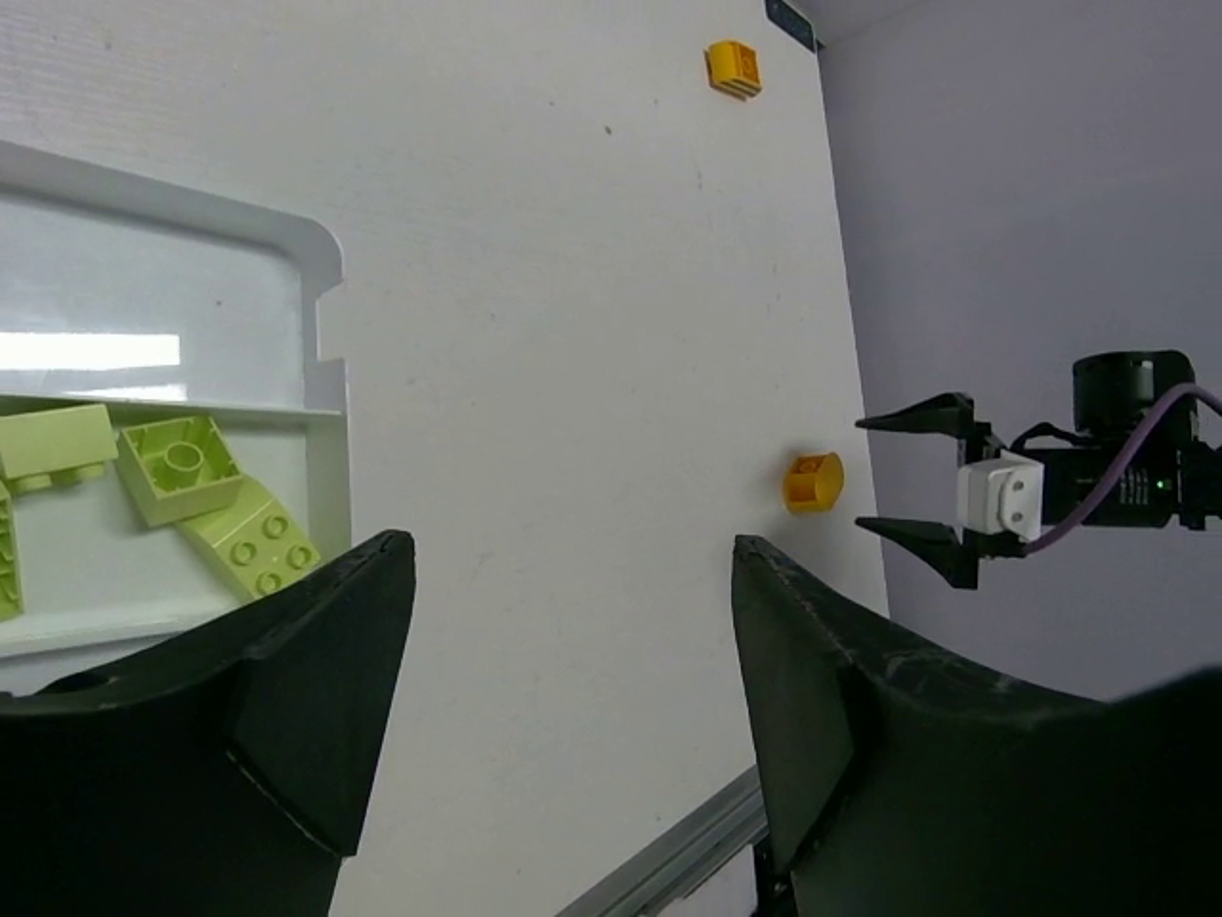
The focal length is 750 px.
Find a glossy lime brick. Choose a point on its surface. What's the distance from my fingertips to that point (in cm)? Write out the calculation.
Where the fingertips would meet: at (569, 550), depth ≈ 14.9 cm
Glossy lime brick: at (180, 472), depth ≈ 27.1 cm
Ahead = object depth - fingertip depth = 27.1 - 14.9 = 12.2 cm
Right of the fingertips ≈ -14.6 cm
Down from the fingertips ≈ -1.4 cm
Total distance = √(ahead² + right² + down²) = √(12.2² + (-14.6)² + (-1.4)²) = 19.1 cm
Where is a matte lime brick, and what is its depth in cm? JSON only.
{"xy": [65, 444], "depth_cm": 24.1}
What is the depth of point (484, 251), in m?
0.425
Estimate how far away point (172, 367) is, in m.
0.295
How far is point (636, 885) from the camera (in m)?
0.473
